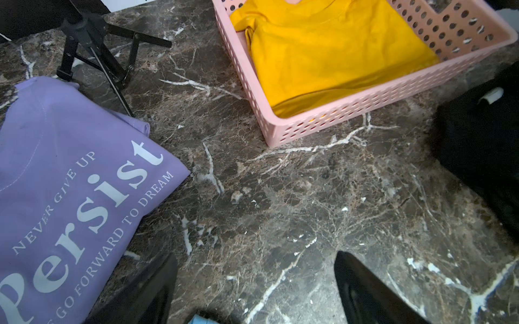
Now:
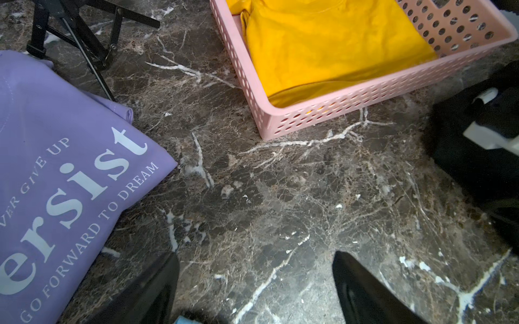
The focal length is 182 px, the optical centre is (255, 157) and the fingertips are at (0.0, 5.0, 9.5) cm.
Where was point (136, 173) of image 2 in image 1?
[154, 182]
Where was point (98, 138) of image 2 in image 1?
[120, 151]
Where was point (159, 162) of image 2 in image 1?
[174, 171]
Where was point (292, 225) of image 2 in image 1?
[299, 228]
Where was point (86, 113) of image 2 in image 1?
[109, 129]
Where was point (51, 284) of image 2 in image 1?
[82, 283]
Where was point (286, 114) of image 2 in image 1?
[289, 124]
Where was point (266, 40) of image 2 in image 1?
[269, 53]
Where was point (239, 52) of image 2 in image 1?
[244, 66]
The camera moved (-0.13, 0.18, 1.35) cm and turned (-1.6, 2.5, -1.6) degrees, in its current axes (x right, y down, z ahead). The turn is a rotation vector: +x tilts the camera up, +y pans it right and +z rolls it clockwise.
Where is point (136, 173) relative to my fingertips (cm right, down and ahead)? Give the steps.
Same point in image 1: (154, 182)
Lens distortion: small
Without the rotation = (154, 182) rotated by (1.6, -2.5, 1.6) degrees = (143, 174)
Shift in x = 143 - 136 = 7 px, too small to triangulate
Depth by eye ~ 18.9 cm
Right of the camera = (x - centre x) * depth / focal length = (136 - 255) * 18.9 / 182 = -12.4 cm
Down from the camera = (y - centre y) * depth / focal length = (173 - 157) * 18.9 / 182 = 1.7 cm
Offset = (right, down, depth) - fingertips = (-12.4, 1.7, 18.9) - (0.0, 5.0, 9.5) = (-12.4, -3.3, 9.4) cm
Would the fingertips close on that exact spot? no
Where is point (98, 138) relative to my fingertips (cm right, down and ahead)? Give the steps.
Same point in image 1: (120, 151)
Lens distortion: small
Without the rotation = (120, 151) rotated by (1.6, -2.5, 1.6) degrees = (107, 142)
Shift in x = 107 - 98 = 9 px, too small to triangulate
Depth by eye ~ 19.4 cm
Right of the camera = (x - centre x) * depth / focal length = (98 - 255) * 19.4 / 182 = -16.7 cm
Down from the camera = (y - centre y) * depth / focal length = (138 - 157) * 19.4 / 182 = -2.0 cm
Offset = (right, down, depth) - fingertips = (-16.7, -2.0, 19.4) - (0.0, 5.0, 9.5) = (-16.7, -7.0, 9.9) cm
Would the fingertips close on that exact spot? no
